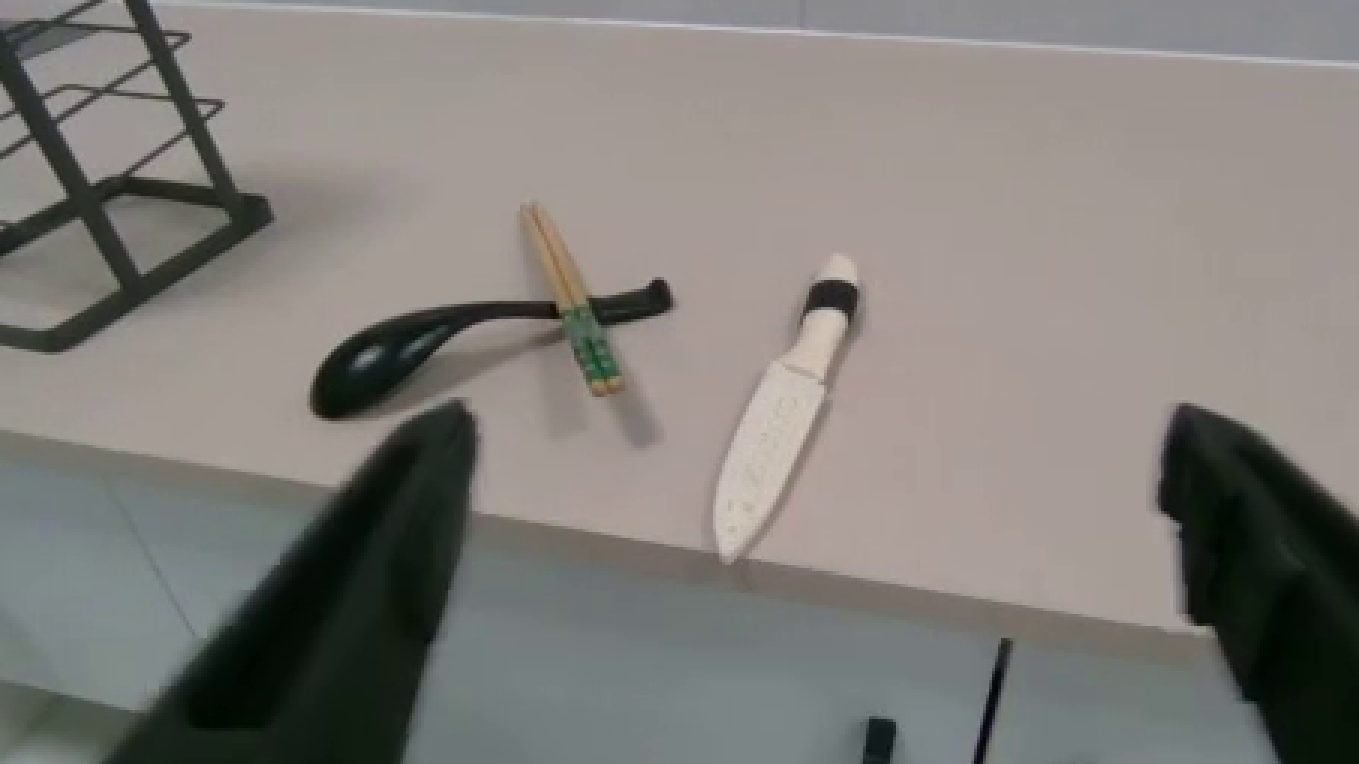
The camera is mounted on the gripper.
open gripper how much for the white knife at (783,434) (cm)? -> Approx. 3.0cm
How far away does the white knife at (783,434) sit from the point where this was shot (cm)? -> Approx. 37.7cm
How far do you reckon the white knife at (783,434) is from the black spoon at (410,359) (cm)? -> Approx. 15.4cm
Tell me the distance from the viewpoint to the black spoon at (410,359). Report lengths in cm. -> Approx. 39.4cm
